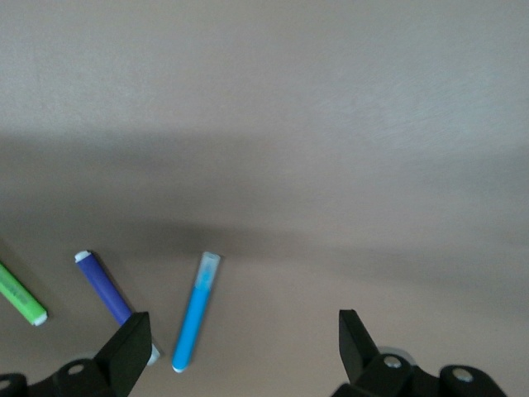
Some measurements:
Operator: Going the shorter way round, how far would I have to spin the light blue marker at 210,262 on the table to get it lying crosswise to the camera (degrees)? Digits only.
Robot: 73
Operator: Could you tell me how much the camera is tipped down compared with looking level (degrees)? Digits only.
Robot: 77
